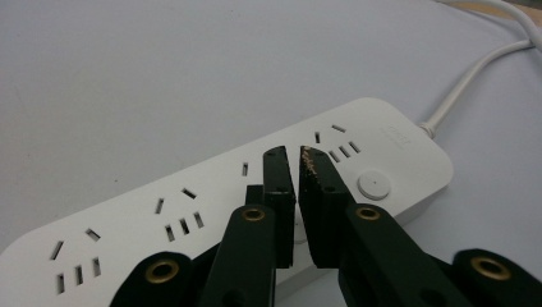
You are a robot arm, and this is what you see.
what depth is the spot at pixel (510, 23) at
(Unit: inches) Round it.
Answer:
Depth: 10 inches.
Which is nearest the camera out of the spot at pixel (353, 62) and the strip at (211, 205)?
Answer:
The strip at (211, 205), it seems.
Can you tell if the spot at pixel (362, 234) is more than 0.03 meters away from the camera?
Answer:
Yes.
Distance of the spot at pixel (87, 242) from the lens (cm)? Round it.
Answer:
11 centimeters, roughly.
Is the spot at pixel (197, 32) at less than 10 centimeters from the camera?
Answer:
No.
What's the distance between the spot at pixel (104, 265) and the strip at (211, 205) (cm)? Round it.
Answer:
Somewhere around 5 centimeters.
